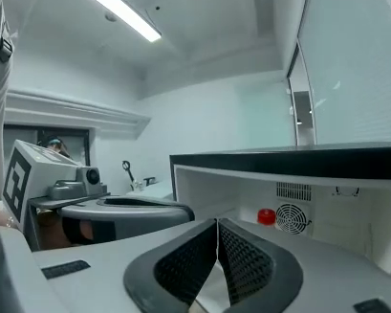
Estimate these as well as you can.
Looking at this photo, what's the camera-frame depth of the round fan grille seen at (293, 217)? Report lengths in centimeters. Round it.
It's about 28 cm away.
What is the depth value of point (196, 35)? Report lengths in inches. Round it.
Its depth is about 82 in.
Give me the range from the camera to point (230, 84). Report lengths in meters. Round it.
The depth is 2.15 m.
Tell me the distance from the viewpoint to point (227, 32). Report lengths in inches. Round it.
Somewhere near 79 in.
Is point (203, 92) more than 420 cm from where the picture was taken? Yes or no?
no
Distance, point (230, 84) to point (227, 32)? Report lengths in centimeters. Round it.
About 102 cm, straight-line.
